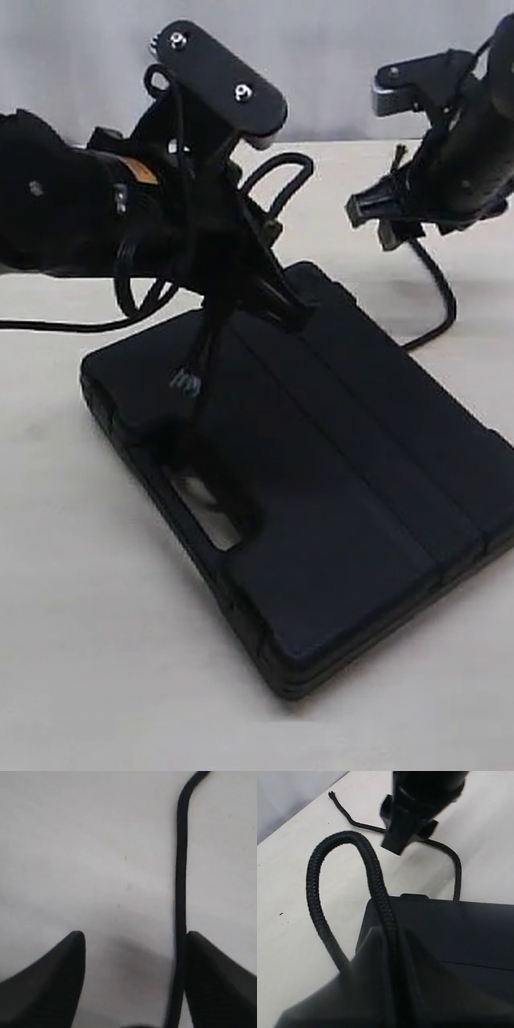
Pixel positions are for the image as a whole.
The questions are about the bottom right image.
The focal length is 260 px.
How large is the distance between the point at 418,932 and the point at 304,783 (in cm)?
37.7

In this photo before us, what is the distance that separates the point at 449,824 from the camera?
1.260 ft

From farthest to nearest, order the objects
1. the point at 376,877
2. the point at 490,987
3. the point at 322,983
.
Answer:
the point at 322,983 > the point at 490,987 > the point at 376,877

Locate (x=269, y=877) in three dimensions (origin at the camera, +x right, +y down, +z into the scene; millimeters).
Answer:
(-177, -33, 408)

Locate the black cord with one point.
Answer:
[335,842]

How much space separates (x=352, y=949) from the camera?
0.313 m

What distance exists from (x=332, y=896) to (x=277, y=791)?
22.4 cm

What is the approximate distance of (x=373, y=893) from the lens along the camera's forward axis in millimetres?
120

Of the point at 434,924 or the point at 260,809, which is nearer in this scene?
the point at 434,924

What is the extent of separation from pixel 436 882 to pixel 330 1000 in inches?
11.33

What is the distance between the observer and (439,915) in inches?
9.44

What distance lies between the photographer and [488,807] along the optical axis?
385 mm

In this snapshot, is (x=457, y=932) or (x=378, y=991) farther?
(x=457, y=932)

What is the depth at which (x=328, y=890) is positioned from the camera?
36.8cm

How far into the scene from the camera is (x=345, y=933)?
326 millimetres

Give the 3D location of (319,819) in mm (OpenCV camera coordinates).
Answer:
(-115, -140, 459)

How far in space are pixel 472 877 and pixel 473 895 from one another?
2.6cm

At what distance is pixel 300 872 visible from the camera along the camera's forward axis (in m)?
0.399
